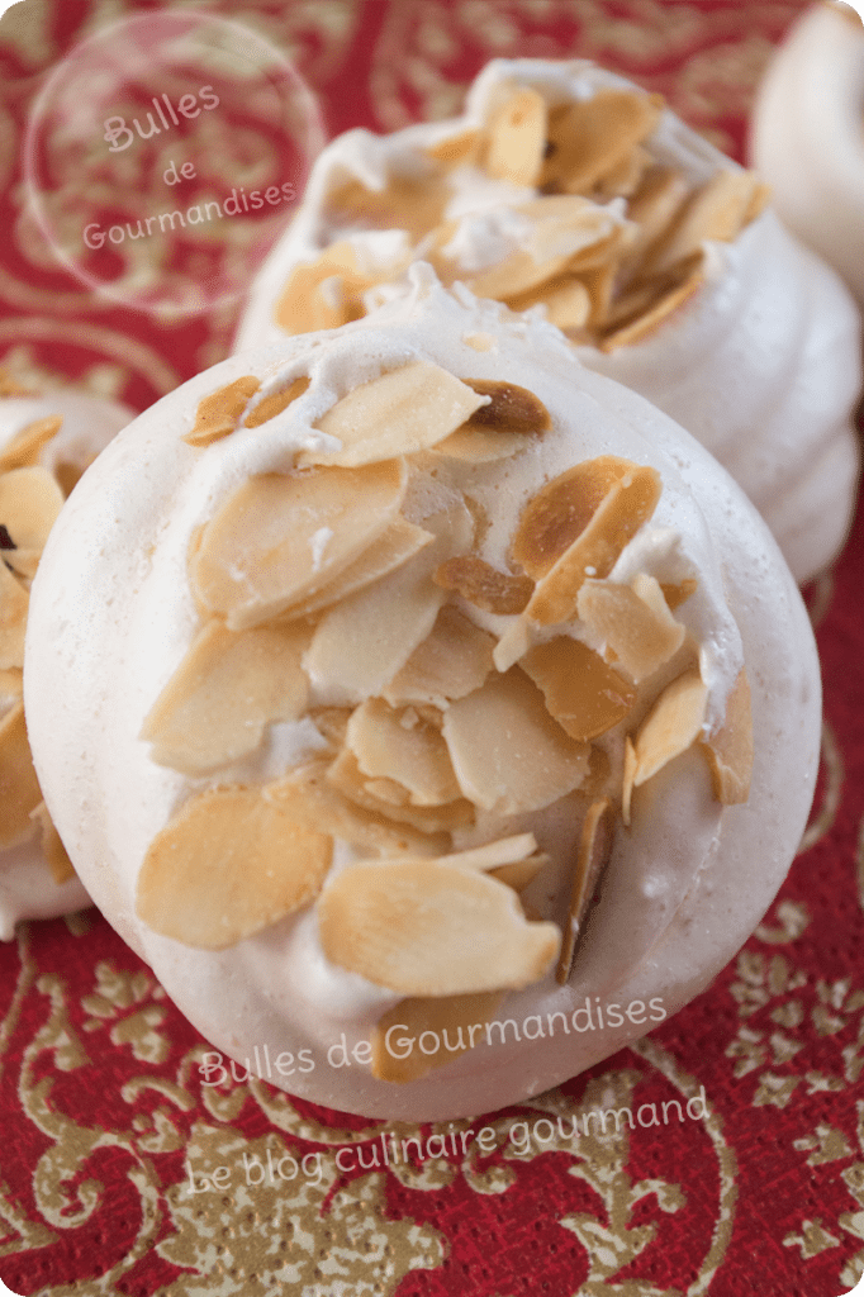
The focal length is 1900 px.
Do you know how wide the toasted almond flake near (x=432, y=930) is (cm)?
0.9 centimetres
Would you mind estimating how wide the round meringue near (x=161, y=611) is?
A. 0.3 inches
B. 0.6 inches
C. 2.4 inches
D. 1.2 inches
C
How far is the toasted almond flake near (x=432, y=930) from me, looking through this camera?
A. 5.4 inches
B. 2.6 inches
A
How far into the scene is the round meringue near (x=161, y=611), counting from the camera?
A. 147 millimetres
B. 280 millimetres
A
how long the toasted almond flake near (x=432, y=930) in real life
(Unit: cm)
1.7 centimetres
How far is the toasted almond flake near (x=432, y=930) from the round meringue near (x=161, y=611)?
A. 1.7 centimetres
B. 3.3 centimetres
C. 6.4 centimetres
B
